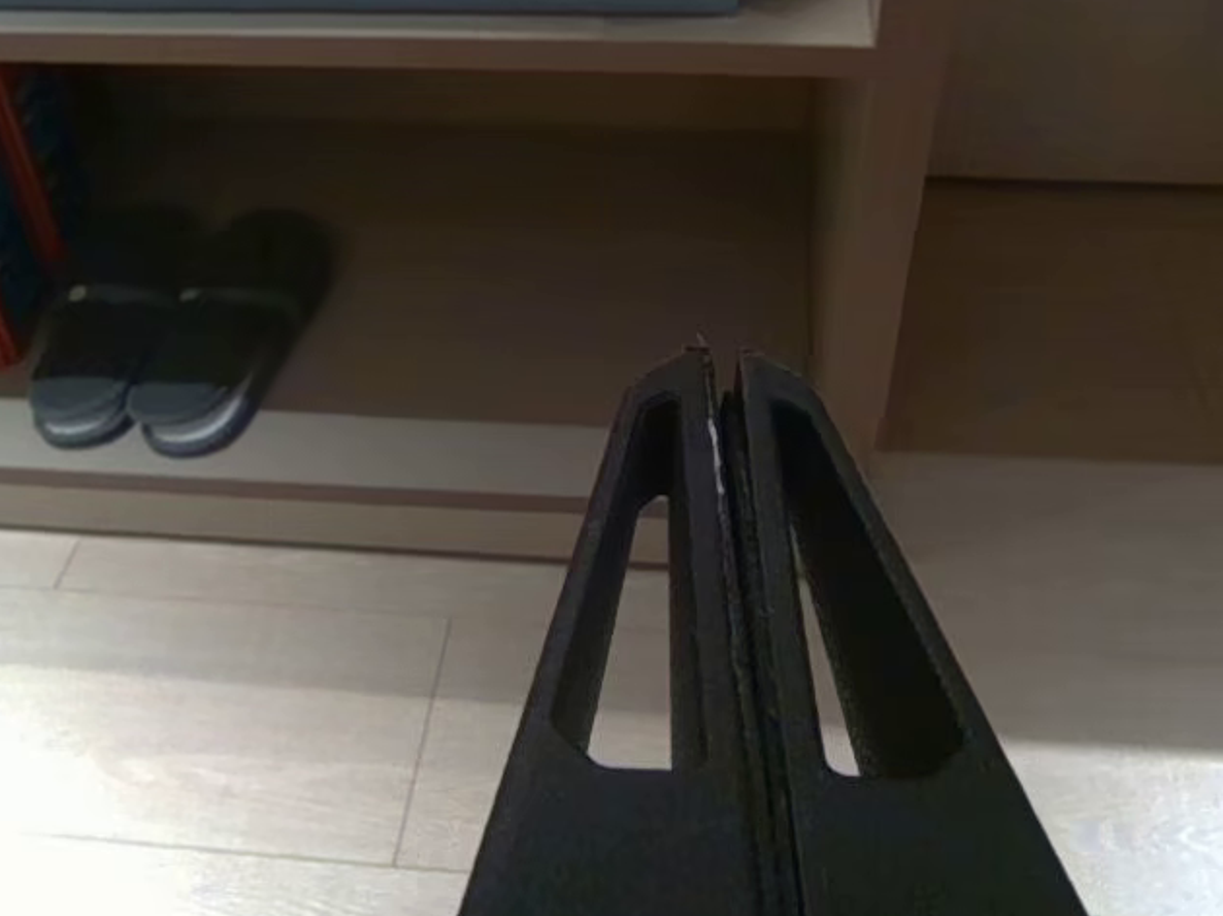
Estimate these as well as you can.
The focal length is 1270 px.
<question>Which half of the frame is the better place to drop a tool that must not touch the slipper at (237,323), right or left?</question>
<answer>Right</answer>
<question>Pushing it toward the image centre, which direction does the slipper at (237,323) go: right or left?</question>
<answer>Right</answer>
